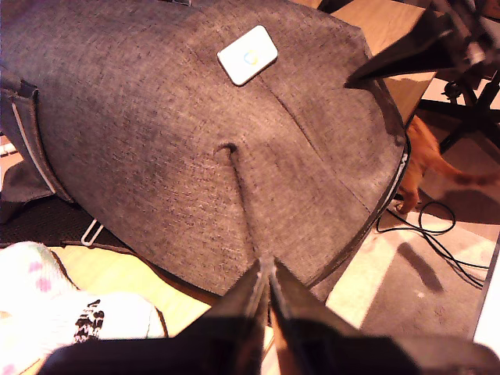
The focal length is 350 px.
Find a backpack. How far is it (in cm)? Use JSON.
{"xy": [157, 141], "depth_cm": 24.8}
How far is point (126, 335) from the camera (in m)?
0.270
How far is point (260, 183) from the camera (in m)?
0.247
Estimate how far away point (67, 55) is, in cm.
29.1
